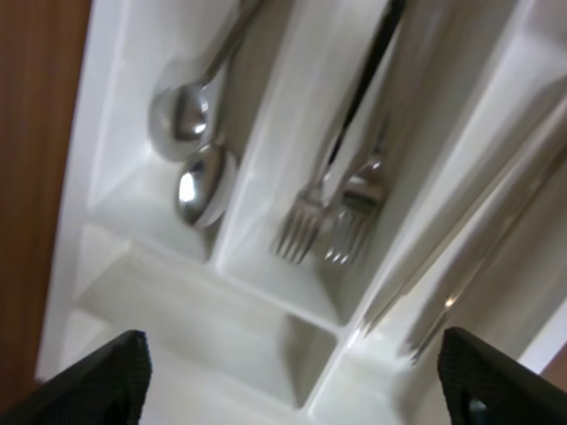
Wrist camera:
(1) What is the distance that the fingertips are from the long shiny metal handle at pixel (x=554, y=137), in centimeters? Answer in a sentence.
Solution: The Euclidean distance from the gripper fingertips to the long shiny metal handle at pixel (x=554, y=137) is 22.3 cm.
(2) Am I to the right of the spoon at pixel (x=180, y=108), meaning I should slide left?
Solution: yep
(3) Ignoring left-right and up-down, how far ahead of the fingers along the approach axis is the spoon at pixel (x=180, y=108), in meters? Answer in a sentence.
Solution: Projected onto the approach axis, the distance from the fingertips to the spoon at pixel (x=180, y=108) comes to 0.211 m.
